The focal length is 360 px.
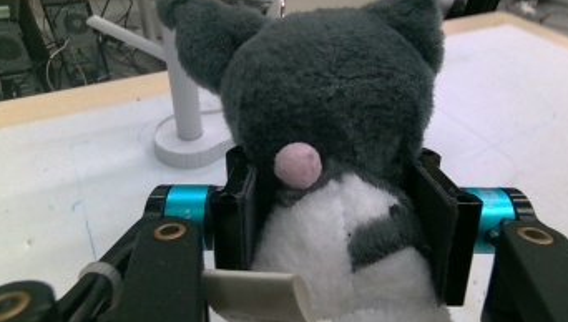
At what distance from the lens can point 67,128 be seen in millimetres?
310

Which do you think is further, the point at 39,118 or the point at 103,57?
the point at 103,57

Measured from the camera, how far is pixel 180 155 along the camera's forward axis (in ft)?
0.917

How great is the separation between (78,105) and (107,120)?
0.213ft

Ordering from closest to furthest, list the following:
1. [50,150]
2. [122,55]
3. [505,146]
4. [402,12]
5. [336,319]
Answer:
1. [336,319]
2. [402,12]
3. [50,150]
4. [505,146]
5. [122,55]

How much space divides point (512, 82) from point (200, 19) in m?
0.452

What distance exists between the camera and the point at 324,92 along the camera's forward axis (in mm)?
74

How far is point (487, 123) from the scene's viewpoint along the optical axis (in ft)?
1.169

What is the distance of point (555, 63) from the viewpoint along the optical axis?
476mm

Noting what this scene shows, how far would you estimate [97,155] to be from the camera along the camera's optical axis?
0.945 feet

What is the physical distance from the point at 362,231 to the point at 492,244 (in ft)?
0.100

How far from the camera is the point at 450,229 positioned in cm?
7.2

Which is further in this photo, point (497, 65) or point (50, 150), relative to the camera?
point (497, 65)

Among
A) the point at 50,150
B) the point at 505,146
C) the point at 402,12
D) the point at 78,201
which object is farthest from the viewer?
the point at 505,146

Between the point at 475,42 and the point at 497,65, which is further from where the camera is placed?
the point at 475,42

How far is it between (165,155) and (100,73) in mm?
1455

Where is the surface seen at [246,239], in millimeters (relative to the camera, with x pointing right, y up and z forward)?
(-8, -17, 77)

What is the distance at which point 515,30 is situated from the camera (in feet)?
1.837

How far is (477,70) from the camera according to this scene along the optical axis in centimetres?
44.2

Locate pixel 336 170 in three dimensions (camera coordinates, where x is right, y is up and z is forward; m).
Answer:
(0.011, -0.002, 0.077)

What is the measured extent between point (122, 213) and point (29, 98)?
21.9 centimetres

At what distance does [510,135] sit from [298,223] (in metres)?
0.349

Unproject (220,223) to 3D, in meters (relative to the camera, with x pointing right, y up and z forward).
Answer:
(-0.013, -0.013, 0.077)
